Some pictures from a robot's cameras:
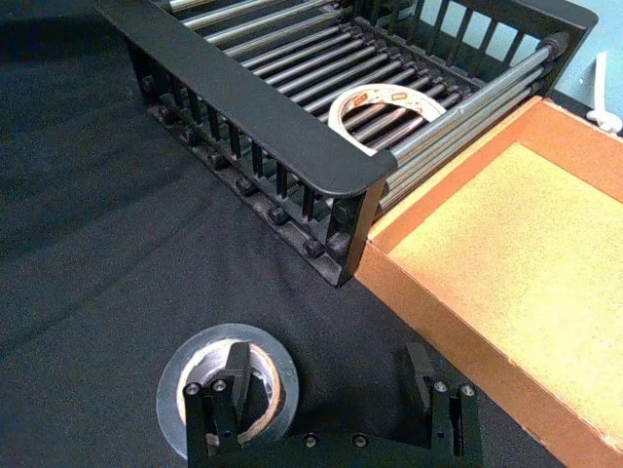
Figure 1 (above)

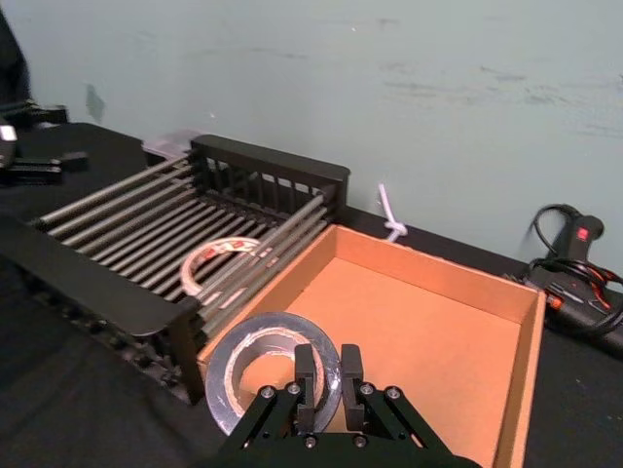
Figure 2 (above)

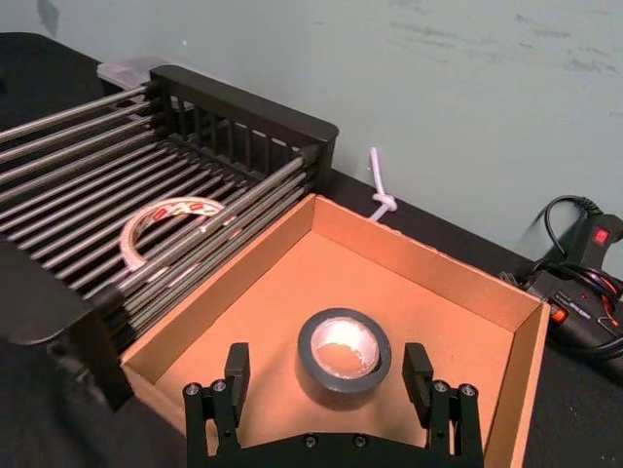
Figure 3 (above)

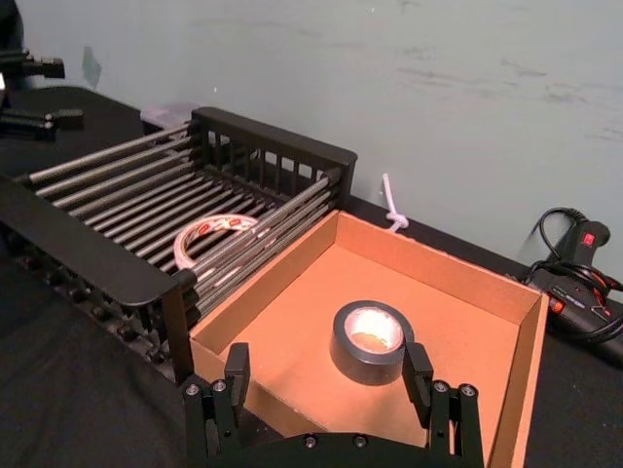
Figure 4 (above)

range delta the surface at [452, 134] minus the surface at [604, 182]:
5.8 centimetres
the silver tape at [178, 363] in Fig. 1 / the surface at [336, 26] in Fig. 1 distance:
35.3 centimetres
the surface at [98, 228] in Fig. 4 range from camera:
37.1 centimetres
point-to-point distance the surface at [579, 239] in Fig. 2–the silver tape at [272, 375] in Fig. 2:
29.3 centimetres
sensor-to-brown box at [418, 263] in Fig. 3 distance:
31.1 centimetres
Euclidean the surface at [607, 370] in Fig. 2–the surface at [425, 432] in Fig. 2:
25.0 centimetres
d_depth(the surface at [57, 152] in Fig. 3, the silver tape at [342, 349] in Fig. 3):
6.8 centimetres
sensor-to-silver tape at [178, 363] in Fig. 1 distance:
17.0 centimetres
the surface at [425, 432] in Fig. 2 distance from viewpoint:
13.7 centimetres
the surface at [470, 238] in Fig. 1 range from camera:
24.6 centimetres
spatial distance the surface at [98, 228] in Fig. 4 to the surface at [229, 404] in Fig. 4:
29.4 centimetres
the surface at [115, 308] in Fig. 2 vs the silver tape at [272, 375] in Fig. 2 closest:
the surface at [115, 308] in Fig. 2
